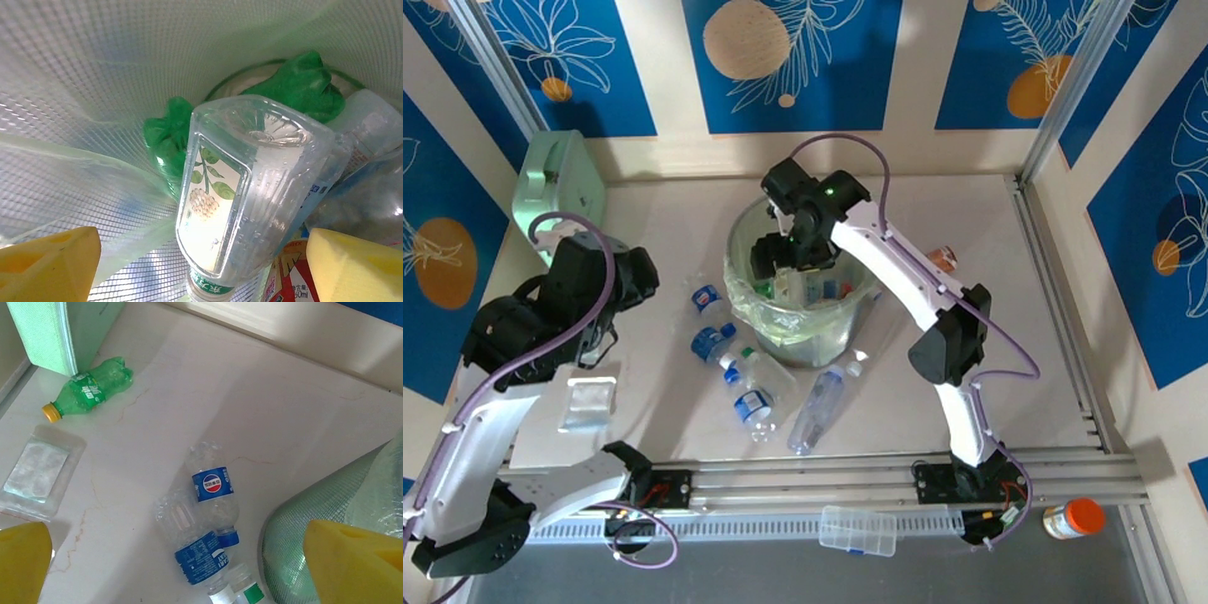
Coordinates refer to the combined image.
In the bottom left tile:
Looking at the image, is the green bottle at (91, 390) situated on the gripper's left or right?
left
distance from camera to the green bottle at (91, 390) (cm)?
45.9 centimeters
